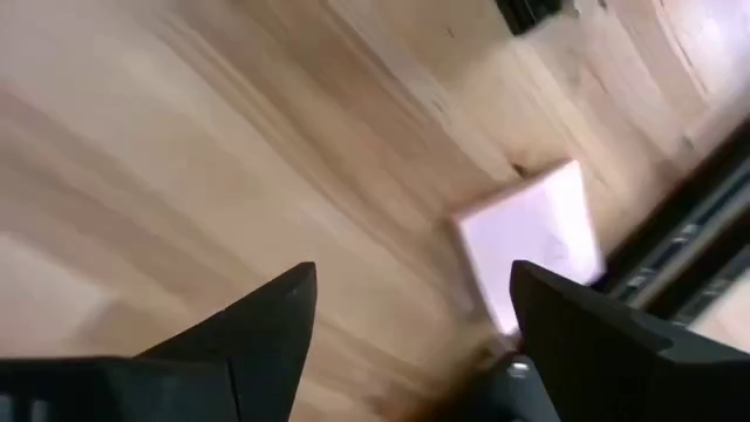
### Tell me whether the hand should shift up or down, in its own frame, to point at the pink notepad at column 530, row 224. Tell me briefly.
It's down in the gripper's frame.

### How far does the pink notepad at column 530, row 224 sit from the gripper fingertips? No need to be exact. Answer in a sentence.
The pink notepad at column 530, row 224 lies roughly 13 centimetres from the fingertips.

